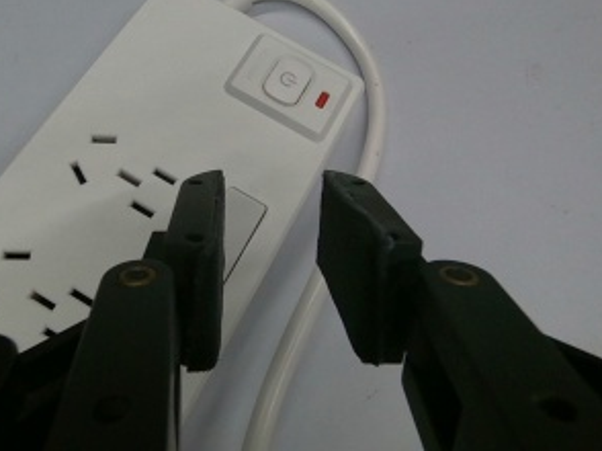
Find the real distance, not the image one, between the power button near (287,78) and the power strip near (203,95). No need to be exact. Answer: 3 centimetres.
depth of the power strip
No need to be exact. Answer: 15 centimetres.
